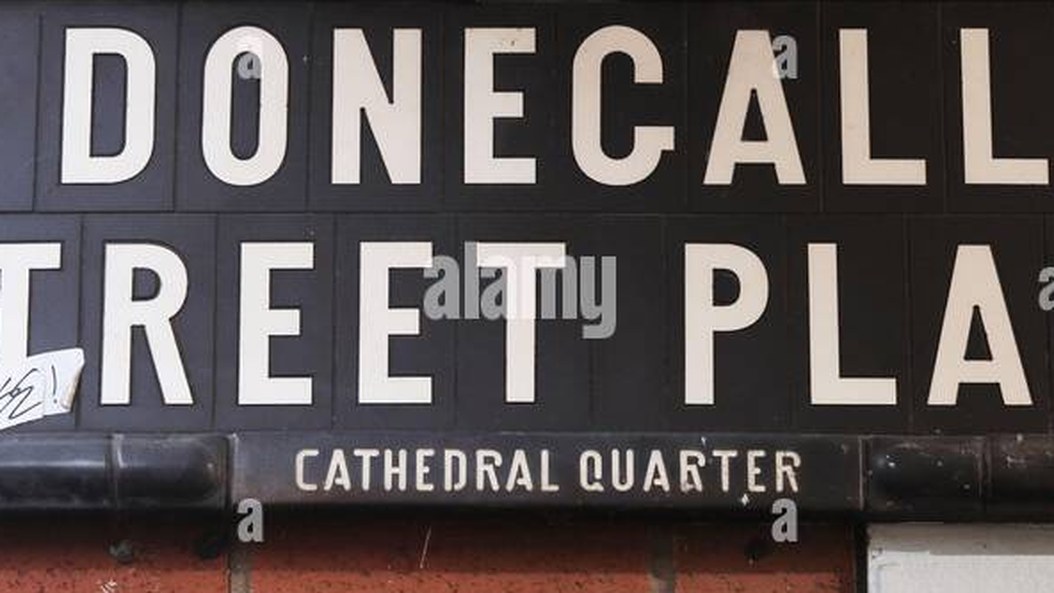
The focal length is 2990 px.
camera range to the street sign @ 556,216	1.61 m
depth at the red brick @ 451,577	1.61 m
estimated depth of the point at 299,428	1.59 m
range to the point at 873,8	1.64 m
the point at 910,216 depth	1.61 m
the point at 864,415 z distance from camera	1.59 m
